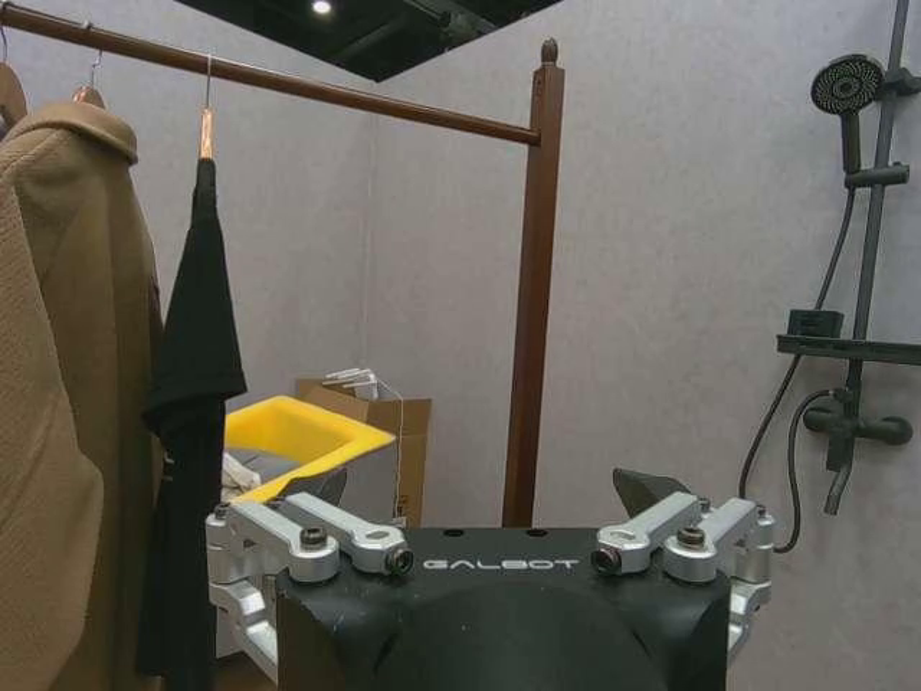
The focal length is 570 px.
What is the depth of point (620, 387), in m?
1.656
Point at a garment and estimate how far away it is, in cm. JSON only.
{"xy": [196, 367], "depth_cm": 48.6}
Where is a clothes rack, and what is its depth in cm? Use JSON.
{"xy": [541, 136], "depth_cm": 84.9}
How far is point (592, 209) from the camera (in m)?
1.747
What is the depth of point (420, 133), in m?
2.327
